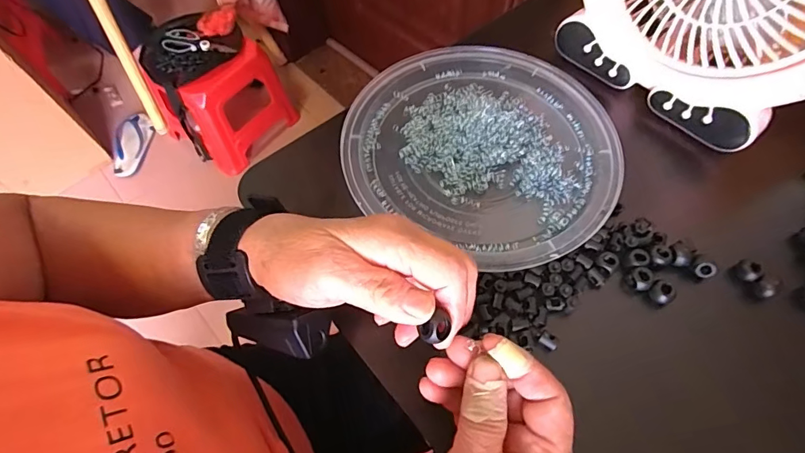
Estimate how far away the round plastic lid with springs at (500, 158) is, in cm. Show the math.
Edge pixels: (340, 158), (625, 158)
True size across the line of sight: about 25.4 cm
Size in pixels = 625 - 340 = 285 px
Focal length: about 430 px
Depth = focal length * true size / size in pixels = 430 * 25.4 / 285 = 38.3 cm
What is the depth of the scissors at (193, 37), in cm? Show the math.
Edge pixels: (165, 50), (237, 50)
True size across the line of sight: about 18.8 cm
Size in pixels = 237 - 165 = 72 px
Depth = focal length * true size / size in pixels = 430 * 18.8 / 72 = 112.3 cm
